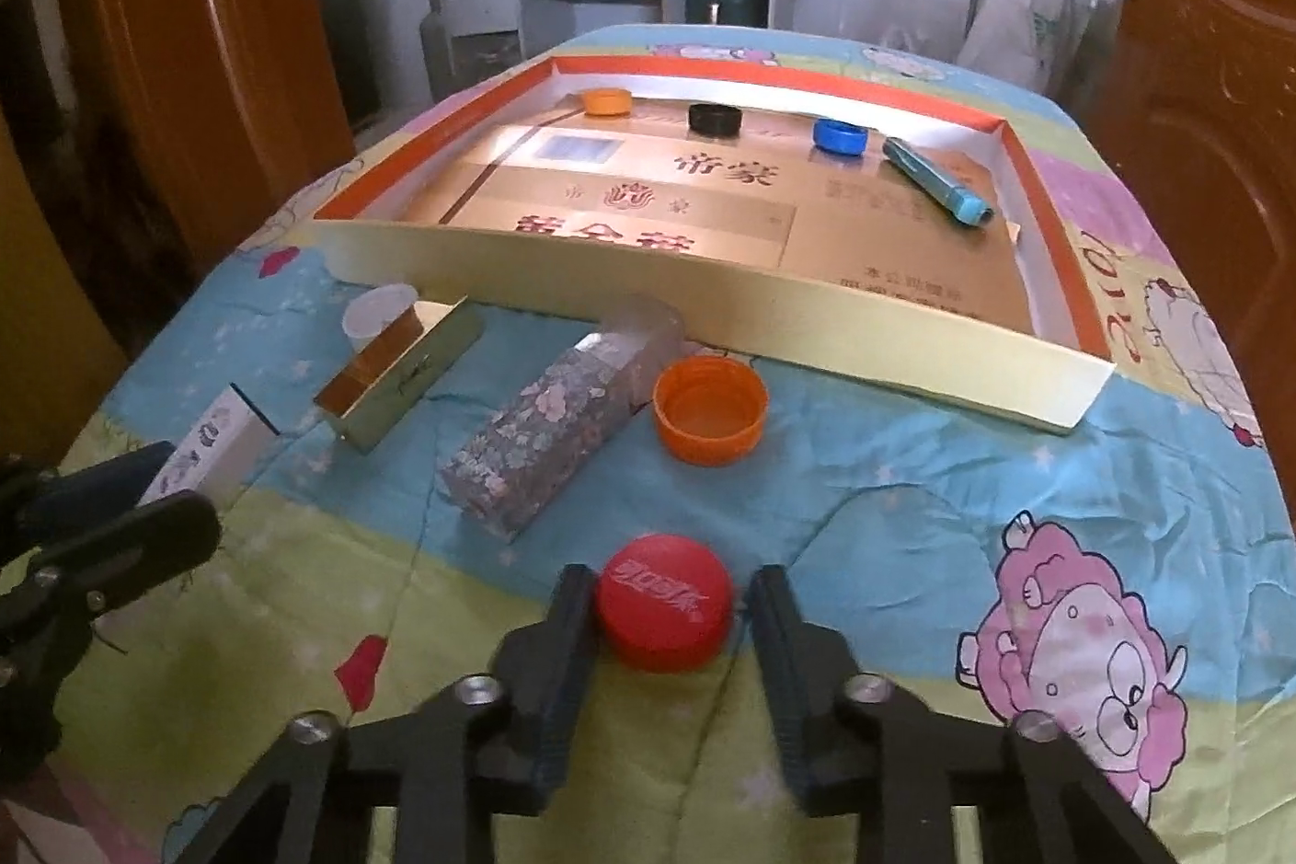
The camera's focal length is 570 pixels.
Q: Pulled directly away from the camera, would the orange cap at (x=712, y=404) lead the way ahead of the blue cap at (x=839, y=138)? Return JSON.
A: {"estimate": "no"}
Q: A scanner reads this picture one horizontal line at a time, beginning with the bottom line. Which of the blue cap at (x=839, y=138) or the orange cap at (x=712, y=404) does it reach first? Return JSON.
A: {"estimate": "the orange cap"}
